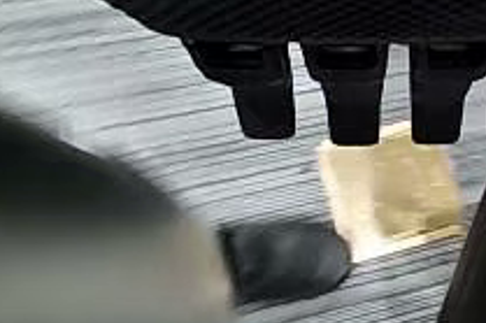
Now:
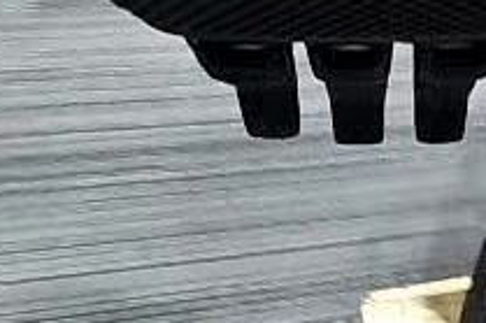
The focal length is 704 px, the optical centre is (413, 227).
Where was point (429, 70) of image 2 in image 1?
on the gripper
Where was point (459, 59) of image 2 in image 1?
on the gripper
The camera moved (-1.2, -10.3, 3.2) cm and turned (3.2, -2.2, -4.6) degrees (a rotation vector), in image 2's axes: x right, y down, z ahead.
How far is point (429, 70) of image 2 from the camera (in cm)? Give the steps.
Same point in image 1: it moves with the camera, so can't triangulate
Estimated depth ≈ 13.6 cm
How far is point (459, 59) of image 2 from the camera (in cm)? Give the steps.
Same point in image 1: it moves with the camera, so can't triangulate
Estimated depth ≈ 12.4 cm
